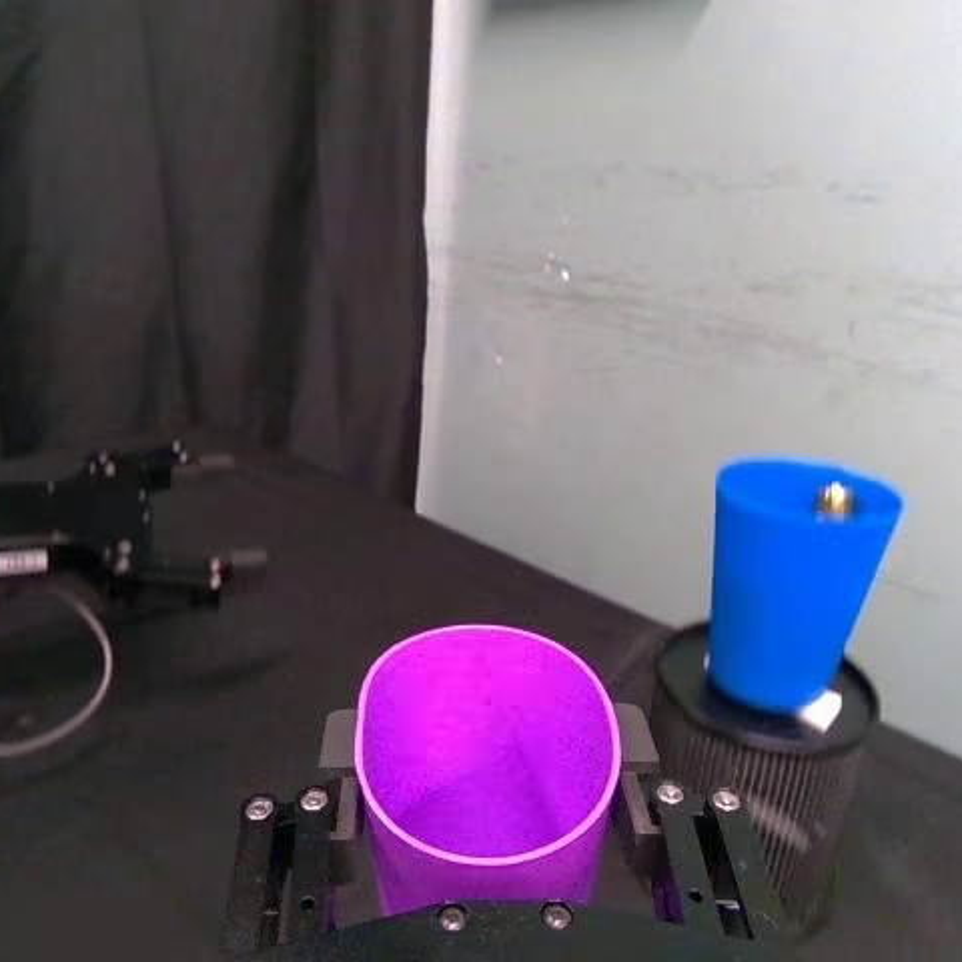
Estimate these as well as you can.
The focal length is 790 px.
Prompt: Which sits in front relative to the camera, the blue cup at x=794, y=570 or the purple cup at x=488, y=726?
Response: purple cup

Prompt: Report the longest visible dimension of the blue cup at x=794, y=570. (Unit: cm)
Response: 9.4

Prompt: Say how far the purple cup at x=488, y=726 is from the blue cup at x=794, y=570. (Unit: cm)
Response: 14.7

